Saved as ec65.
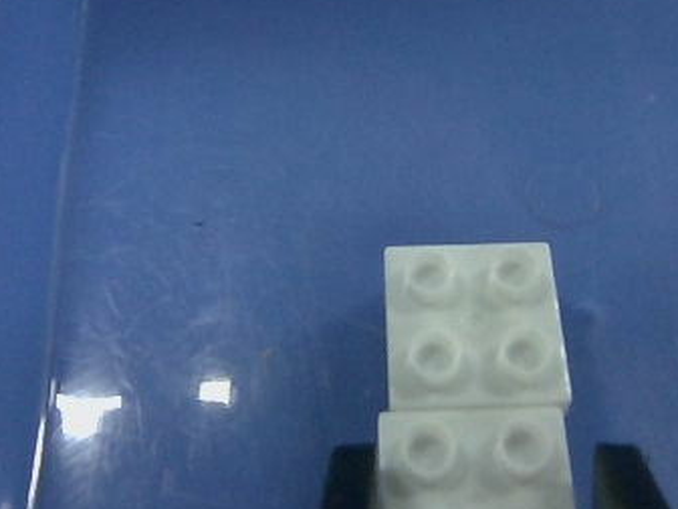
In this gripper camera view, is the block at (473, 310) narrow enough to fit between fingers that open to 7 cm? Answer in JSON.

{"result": true}

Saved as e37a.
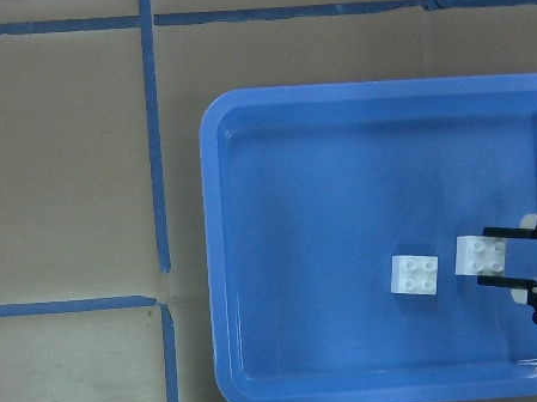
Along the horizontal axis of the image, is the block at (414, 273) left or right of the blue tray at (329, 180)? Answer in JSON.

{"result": "right"}

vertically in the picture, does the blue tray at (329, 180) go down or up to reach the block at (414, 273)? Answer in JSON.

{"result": "down"}

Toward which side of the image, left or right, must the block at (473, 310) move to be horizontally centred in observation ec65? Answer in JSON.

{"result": "left"}

